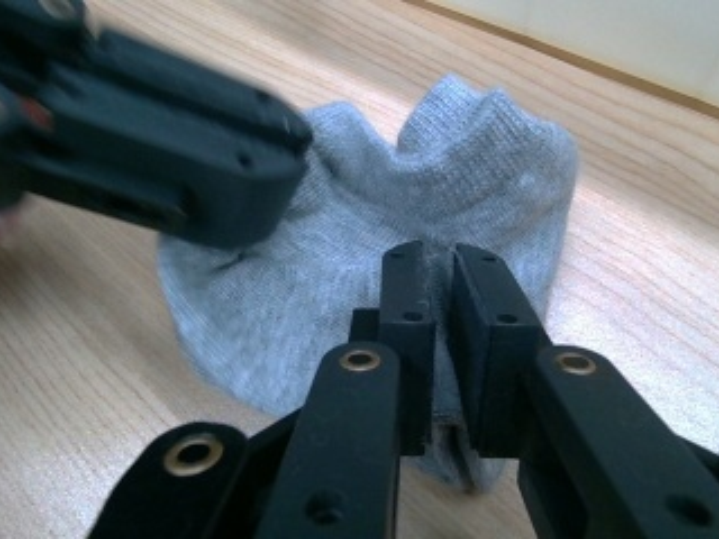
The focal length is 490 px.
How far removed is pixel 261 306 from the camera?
0.107 m

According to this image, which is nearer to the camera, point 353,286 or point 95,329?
point 353,286

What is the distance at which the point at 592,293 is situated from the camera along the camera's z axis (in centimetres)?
11.5

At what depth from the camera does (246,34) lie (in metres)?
0.190

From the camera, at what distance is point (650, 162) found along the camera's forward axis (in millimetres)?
131

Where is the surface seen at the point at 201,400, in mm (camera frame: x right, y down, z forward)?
(-35, 29, 111)

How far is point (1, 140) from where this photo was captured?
73 mm

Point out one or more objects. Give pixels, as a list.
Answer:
- sock (484,158)

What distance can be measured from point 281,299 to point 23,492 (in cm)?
7.3

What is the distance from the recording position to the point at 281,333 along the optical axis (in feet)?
0.342

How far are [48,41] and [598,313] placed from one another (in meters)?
0.124

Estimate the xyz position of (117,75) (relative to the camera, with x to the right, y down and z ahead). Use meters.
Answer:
(-0.042, -0.034, 0.088)

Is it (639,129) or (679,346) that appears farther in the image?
(639,129)

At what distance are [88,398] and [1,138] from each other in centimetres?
7.3

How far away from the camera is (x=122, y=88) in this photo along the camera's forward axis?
3.48 inches

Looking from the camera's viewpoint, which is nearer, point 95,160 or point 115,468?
point 95,160

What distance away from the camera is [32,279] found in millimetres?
145

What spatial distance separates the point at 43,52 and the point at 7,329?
0.271ft
